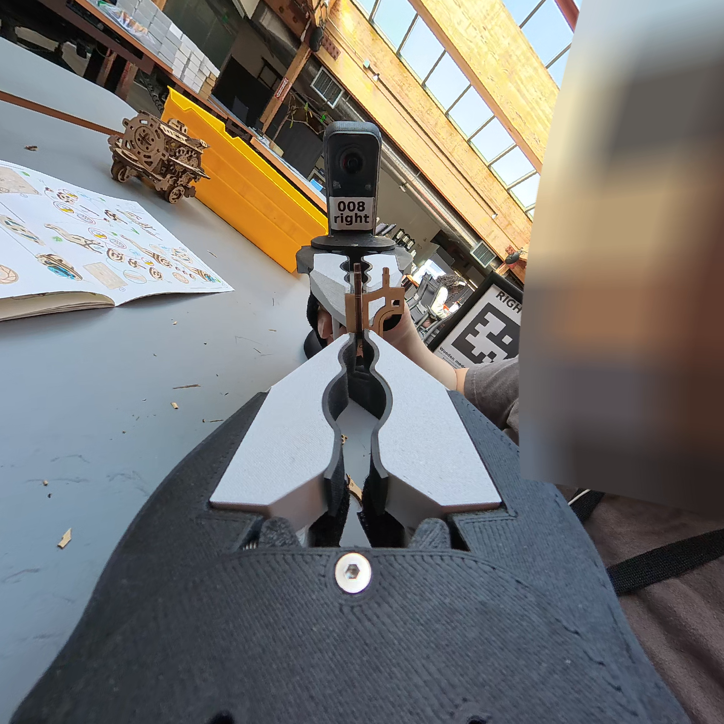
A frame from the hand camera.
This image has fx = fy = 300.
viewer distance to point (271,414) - 87 mm.
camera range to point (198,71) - 2548 mm.
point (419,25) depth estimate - 4919 mm.
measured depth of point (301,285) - 551 mm.
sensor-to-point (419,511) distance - 66 mm.
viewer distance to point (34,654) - 90 mm.
